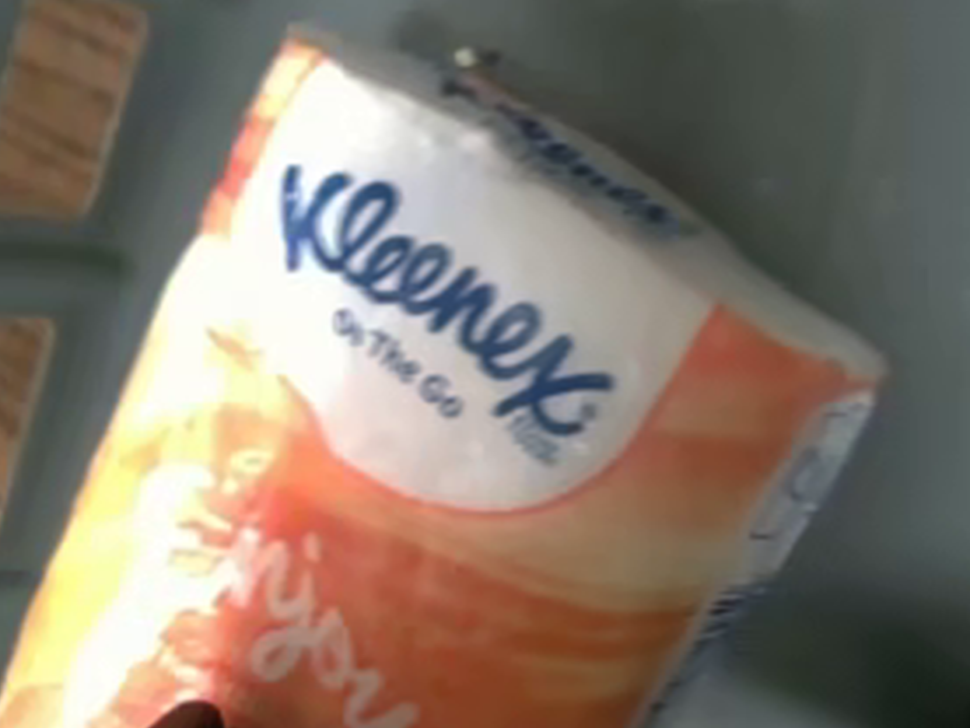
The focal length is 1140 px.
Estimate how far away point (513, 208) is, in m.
0.082
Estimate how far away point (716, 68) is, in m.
0.103
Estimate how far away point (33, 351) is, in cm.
11.5
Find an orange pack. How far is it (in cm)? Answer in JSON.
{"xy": [485, 428], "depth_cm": 8.3}
